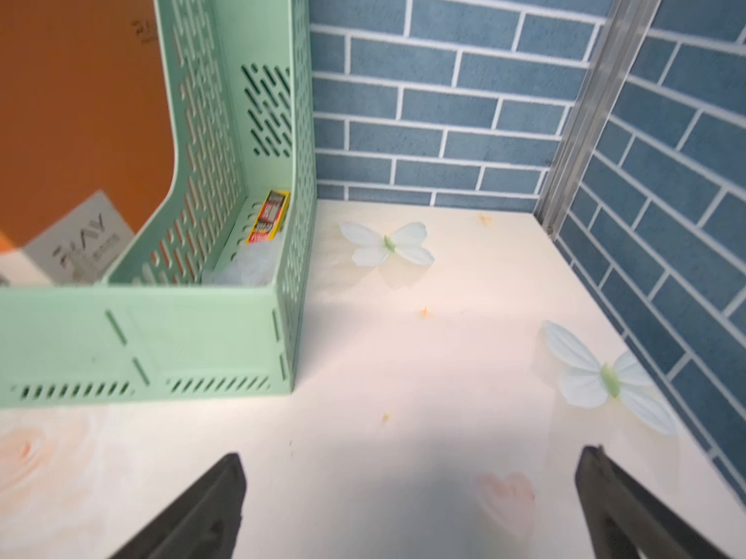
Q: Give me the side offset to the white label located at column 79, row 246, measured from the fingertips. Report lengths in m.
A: The arm's lateral step to align the jaws with the white label located at column 79, row 246 is 0.185 metres to the left.
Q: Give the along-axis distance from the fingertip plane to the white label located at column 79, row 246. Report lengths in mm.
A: The white label located at column 79, row 246 lies ahead of the gripper tips, along the gripper axis, by 113 millimetres.
